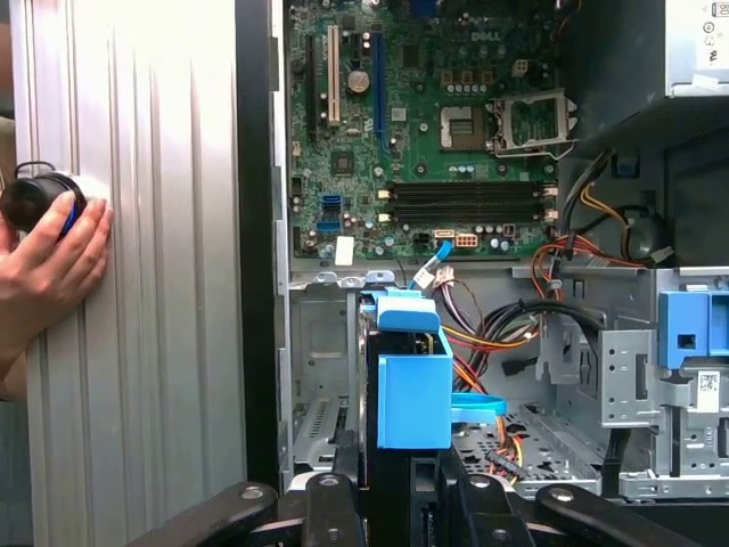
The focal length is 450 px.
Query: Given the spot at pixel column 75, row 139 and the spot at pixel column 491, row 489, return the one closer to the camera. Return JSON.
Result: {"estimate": "spot at pixel column 491, row 489"}
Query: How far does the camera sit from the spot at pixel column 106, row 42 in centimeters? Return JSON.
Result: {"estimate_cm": 42.9}
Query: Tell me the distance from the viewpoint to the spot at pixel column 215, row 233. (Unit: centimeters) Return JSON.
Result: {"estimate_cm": 43.7}
